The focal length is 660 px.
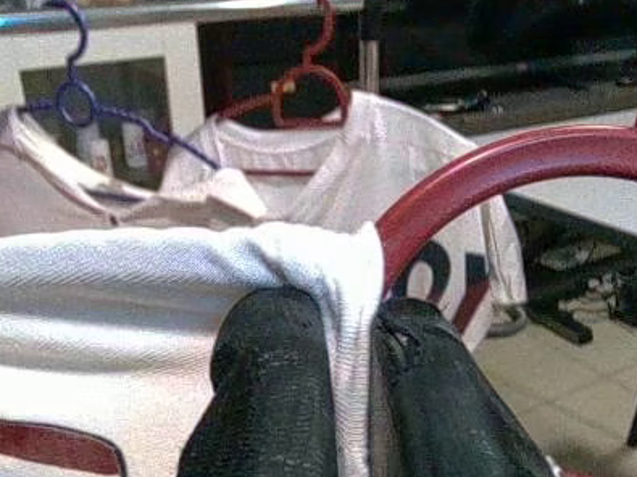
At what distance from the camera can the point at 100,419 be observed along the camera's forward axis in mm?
114

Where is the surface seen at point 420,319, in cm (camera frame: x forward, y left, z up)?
(8.2, -1.3, -1.0)

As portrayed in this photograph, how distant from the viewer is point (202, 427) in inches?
2.58

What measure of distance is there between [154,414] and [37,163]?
1.732ft

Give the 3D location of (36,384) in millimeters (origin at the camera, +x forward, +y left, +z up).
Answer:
(114, 51, -26)

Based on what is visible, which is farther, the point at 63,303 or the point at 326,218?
the point at 326,218

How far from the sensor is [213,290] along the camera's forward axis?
98mm

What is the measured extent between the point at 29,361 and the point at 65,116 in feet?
1.657

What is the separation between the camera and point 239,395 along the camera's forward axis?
0.066 m

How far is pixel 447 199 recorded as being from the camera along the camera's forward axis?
0.369 ft

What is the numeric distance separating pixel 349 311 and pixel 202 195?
0.466 m

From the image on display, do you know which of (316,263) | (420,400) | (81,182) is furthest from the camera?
(81,182)

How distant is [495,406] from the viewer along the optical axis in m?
0.069

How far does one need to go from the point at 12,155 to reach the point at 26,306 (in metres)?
0.535

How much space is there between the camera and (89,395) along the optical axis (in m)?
0.114

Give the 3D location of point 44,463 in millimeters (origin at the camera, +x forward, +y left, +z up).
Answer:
(115, 50, -41)

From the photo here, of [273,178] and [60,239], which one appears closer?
[60,239]

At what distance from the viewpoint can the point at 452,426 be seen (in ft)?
0.207

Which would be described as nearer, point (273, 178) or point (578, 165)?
point (578, 165)

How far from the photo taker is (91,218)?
582mm

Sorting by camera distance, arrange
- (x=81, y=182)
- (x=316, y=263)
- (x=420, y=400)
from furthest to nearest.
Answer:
1. (x=81, y=182)
2. (x=316, y=263)
3. (x=420, y=400)

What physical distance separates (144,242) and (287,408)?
4.2 centimetres
